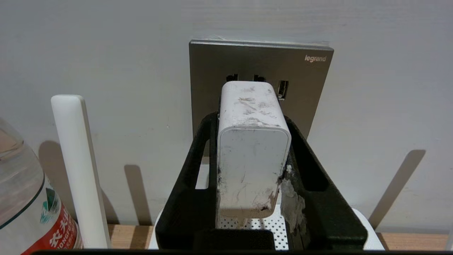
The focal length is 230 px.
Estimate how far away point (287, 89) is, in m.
0.151
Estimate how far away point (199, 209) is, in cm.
7.3
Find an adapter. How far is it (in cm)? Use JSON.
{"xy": [253, 149], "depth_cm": 9.8}
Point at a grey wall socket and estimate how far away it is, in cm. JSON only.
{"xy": [248, 60], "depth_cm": 14.0}
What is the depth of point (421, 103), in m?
0.166
